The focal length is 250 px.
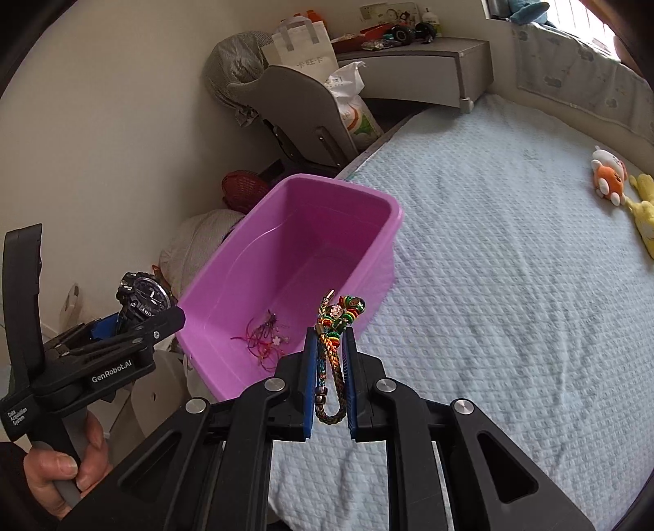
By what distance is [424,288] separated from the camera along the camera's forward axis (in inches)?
17.35

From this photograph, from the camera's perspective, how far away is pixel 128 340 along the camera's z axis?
0.112m

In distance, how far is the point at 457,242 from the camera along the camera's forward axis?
459mm

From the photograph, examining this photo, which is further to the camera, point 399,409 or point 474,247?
point 474,247

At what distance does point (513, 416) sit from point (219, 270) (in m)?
0.559

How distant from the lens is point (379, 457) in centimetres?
32.1

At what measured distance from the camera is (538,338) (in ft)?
1.019

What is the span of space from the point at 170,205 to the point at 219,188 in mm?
288

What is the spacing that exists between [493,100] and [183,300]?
1.211 meters

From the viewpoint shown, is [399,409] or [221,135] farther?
[221,135]

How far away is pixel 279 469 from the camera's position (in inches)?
13.97

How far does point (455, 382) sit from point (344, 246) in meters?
0.346

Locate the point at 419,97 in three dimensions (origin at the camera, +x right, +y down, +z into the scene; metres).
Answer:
(0.309, -0.614, 0.646)

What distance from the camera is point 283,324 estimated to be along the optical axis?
20.02 inches

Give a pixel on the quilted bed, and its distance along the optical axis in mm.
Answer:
(510,286), 377 mm

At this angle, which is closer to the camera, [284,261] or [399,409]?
[399,409]

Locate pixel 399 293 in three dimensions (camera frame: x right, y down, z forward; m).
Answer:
(0.132, 0.028, 0.457)

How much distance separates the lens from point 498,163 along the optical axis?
1.680 feet

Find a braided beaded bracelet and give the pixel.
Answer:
[333, 339]
